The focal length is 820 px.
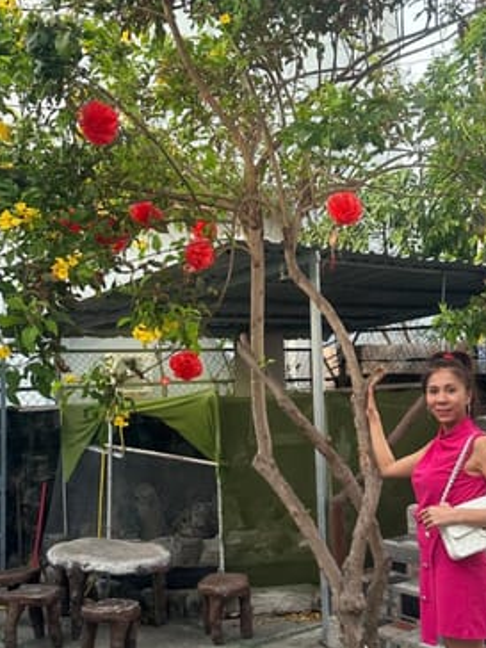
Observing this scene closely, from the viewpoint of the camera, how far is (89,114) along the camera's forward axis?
3573 mm

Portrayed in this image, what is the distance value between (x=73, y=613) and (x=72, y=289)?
333 cm

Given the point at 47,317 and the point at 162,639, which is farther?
the point at 162,639

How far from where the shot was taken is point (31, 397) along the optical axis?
31.7 ft

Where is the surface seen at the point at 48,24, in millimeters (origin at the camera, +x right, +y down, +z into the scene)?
(-888, -1372, 3801)

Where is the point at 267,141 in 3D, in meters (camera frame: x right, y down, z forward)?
(0.14, -0.99, 4.50)

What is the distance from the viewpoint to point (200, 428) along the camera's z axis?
718 cm

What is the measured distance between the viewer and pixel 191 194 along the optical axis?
14.6 ft

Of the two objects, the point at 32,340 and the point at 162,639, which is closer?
the point at 32,340

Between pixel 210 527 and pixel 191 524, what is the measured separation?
0.19 m

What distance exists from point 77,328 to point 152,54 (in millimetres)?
1780

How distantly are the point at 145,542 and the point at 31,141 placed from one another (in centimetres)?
418

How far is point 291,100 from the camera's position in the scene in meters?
4.78

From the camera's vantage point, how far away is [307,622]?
6479mm

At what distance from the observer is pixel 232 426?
7220mm

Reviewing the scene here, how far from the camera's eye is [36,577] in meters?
6.83

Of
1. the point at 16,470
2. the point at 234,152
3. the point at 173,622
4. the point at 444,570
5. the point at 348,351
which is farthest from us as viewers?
the point at 16,470

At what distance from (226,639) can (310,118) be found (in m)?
4.02

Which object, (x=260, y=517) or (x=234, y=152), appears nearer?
(x=234, y=152)

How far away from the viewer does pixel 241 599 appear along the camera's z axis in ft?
20.0

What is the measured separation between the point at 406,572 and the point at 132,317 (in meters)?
3.09

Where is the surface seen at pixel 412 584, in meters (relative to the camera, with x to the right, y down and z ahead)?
(1.19, 1.83, 5.71)

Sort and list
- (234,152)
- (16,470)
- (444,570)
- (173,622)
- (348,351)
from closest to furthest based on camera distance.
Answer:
1. (444,570)
2. (348,351)
3. (234,152)
4. (173,622)
5. (16,470)
